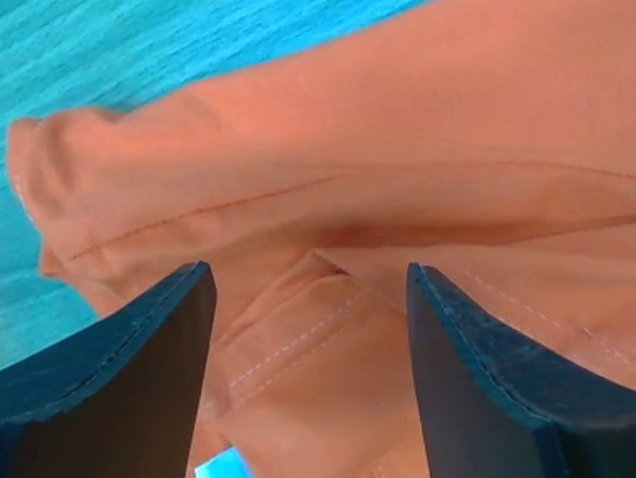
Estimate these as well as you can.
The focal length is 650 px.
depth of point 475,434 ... 8.0 cm
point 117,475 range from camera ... 8.8 cm
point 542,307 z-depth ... 16.9 cm
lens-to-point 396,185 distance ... 17.7 cm
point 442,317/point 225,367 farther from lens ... point 225,367
